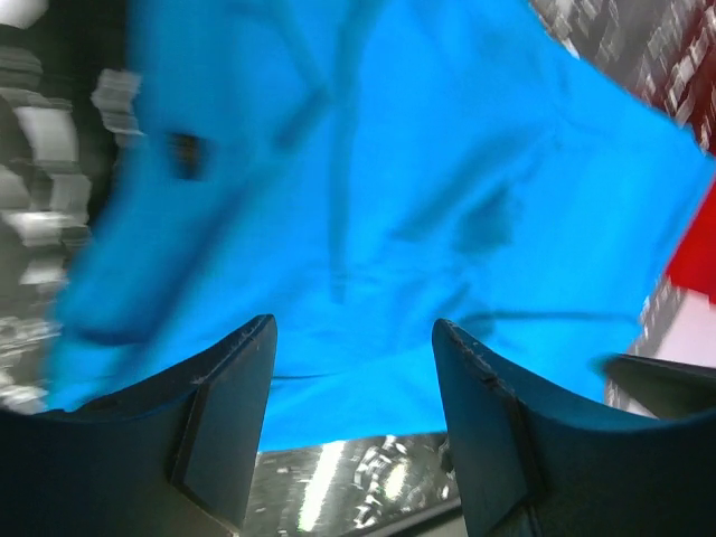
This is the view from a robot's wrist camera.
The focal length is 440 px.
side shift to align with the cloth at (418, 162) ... 0.033 m to the right.
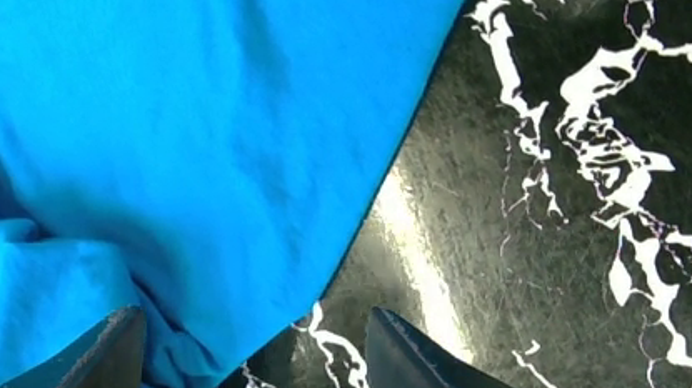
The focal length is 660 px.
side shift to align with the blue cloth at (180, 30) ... 0.030 m to the left.
